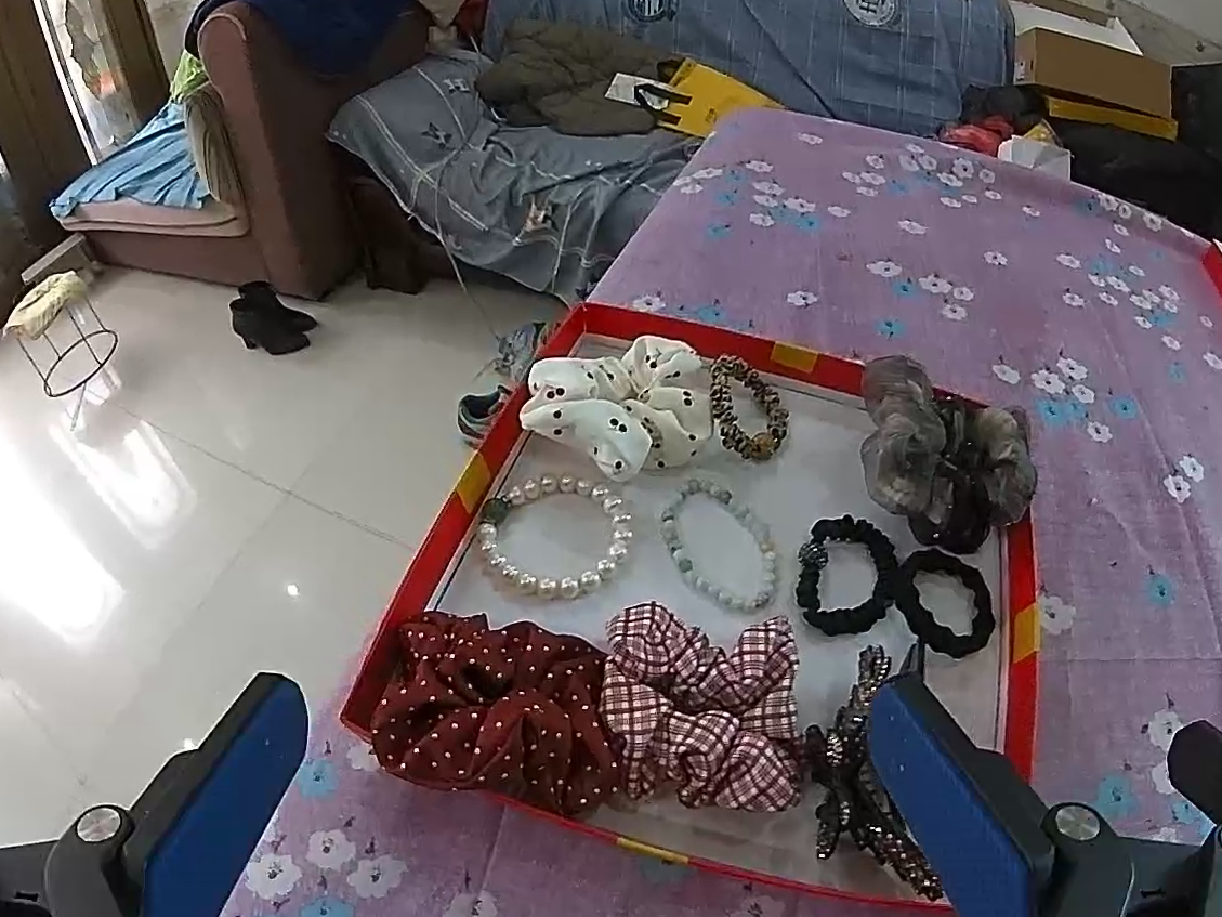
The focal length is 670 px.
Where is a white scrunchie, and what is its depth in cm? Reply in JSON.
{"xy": [596, 405], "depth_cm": 29.5}
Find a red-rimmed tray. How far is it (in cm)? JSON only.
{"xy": [741, 845], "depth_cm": 22.0}
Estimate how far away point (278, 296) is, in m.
1.818
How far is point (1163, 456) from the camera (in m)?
0.330
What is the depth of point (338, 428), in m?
1.503
